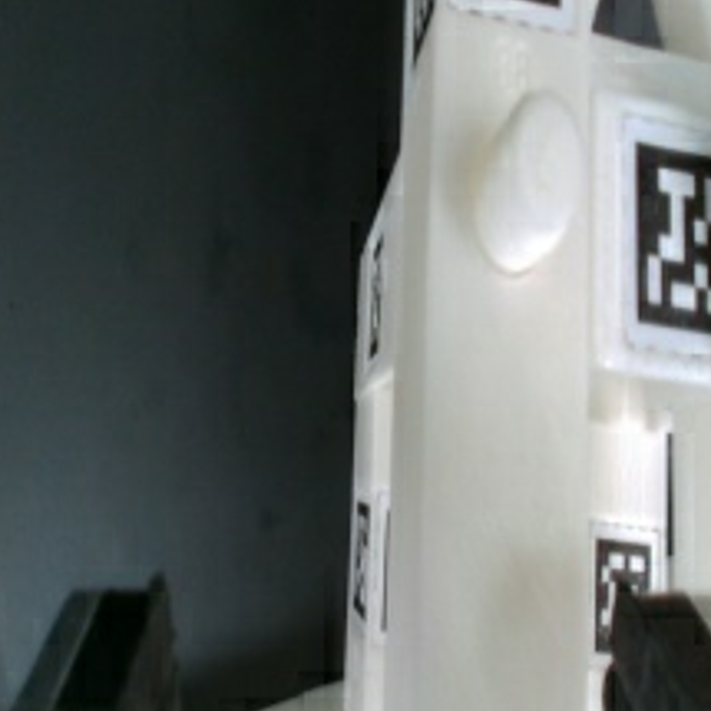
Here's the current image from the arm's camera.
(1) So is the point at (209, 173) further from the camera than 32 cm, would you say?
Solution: no
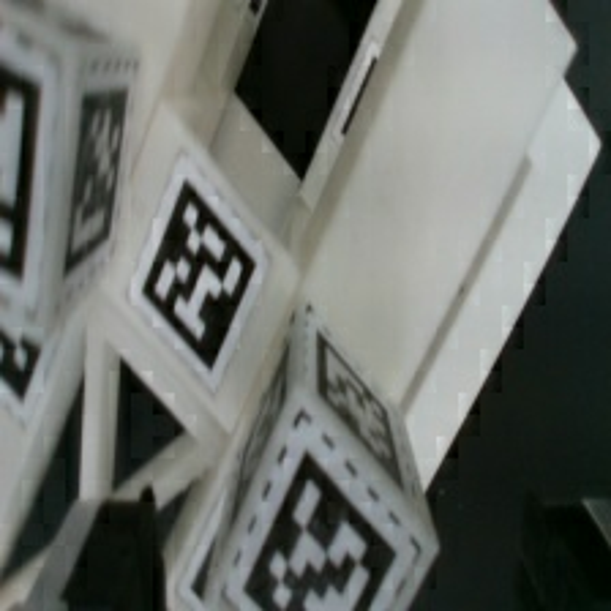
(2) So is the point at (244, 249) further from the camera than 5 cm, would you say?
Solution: yes
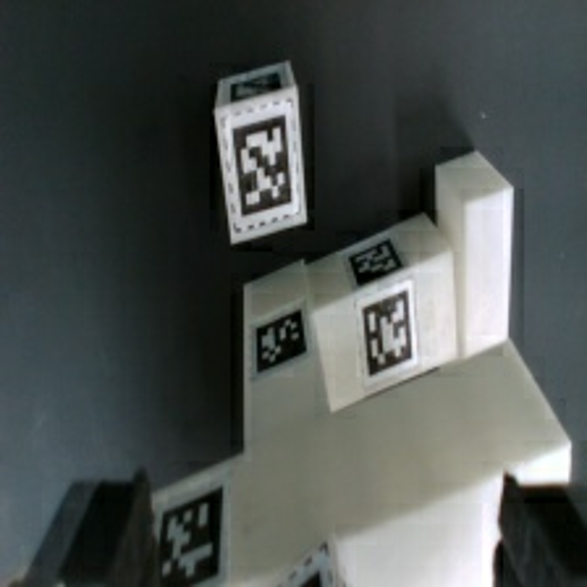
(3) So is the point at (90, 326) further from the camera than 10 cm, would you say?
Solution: yes
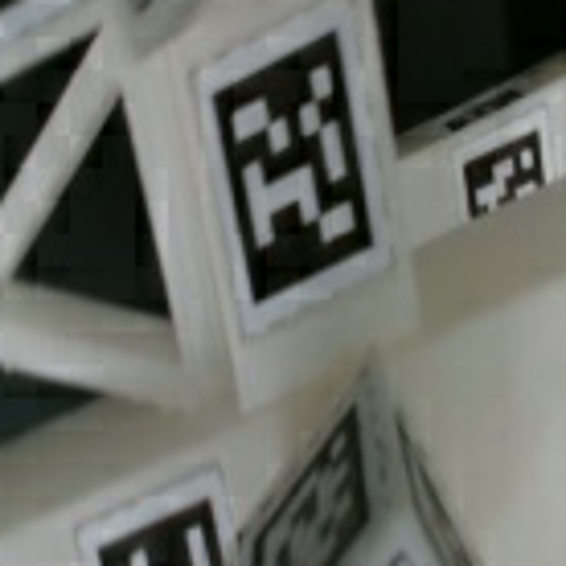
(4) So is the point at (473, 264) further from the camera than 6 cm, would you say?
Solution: yes
